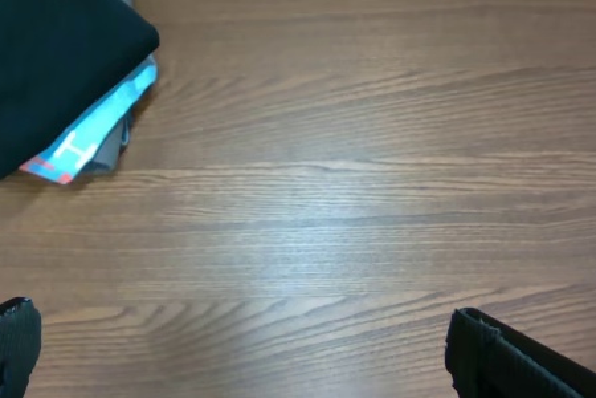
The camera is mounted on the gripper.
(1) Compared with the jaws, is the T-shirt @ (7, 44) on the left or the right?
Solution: left
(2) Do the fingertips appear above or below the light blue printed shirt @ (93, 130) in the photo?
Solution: below
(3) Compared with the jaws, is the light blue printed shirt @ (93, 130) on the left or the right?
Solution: left
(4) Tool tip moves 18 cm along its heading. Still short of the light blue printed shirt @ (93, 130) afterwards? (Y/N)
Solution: Y
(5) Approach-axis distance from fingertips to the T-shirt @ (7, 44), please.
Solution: around 0.359 m
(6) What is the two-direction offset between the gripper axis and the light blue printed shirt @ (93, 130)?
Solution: left 0.163 m, down 0.090 m
